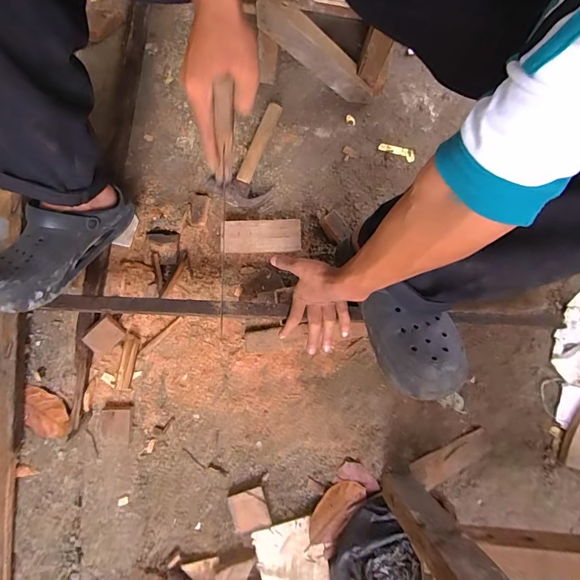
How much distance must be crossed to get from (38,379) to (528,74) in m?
0.795

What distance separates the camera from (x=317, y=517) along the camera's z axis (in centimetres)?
69.3

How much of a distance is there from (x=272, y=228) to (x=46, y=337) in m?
0.465

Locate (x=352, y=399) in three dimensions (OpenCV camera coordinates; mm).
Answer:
(107, 185, 705)

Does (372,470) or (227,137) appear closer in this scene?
(227,137)

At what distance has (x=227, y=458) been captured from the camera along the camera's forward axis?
0.689 meters

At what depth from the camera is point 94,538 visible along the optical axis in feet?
2.165

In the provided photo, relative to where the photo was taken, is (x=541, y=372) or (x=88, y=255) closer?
(x=88, y=255)

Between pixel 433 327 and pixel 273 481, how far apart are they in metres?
0.410

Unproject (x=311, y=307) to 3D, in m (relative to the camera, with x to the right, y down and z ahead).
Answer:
(0.029, 0.020, 0.574)

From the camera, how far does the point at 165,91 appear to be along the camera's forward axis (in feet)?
2.281

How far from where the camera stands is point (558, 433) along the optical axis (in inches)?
28.49

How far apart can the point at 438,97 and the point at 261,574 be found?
0.934 metres

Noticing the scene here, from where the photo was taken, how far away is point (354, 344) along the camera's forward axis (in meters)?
0.710

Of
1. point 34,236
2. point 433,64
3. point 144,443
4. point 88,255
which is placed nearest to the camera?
point 433,64

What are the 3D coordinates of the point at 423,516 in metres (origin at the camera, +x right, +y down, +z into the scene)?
(0.178, 0.298, 0.572)

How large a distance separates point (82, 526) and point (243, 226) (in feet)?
1.939

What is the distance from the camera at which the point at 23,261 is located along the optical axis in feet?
1.661

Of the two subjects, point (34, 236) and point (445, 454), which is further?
point (445, 454)

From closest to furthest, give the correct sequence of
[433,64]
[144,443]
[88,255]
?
[433,64], [88,255], [144,443]

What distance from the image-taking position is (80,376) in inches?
25.32

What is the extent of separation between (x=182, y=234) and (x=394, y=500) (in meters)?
0.565

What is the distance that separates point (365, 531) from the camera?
0.667m
